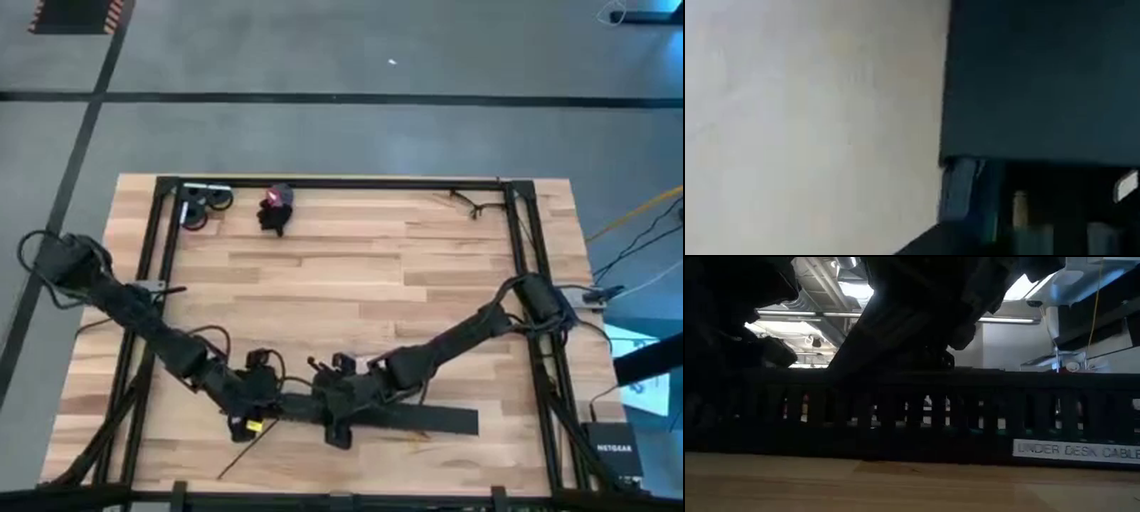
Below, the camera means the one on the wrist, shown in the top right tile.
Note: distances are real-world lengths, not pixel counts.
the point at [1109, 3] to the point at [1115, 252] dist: 2in.
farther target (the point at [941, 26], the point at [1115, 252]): The point at [941, 26].
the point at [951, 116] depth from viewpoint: 3in.
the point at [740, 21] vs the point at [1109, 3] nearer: The point at [1109, 3].
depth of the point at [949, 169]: 3in.
